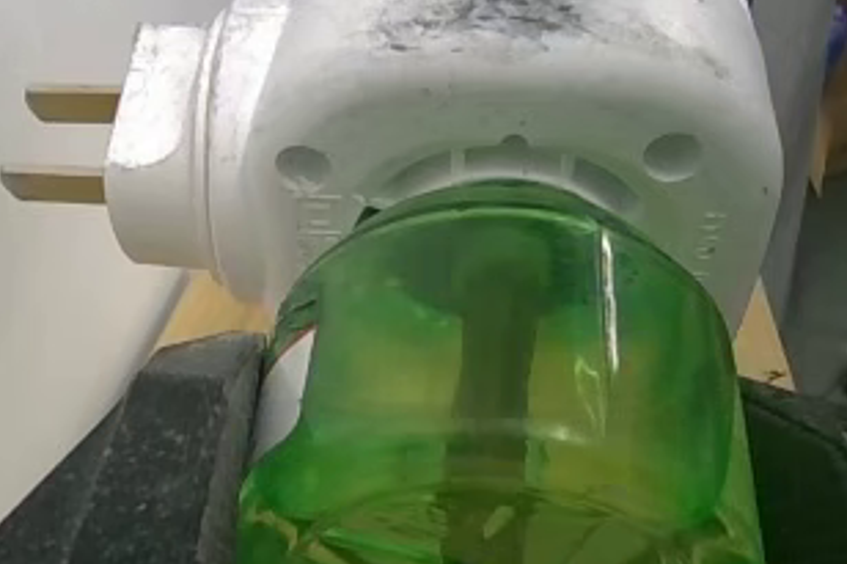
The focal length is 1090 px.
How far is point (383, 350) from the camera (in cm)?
8.1
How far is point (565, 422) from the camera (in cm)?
7.3
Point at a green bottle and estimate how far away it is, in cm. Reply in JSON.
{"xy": [501, 493], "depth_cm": 7.2}
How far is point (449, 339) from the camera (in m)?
0.08
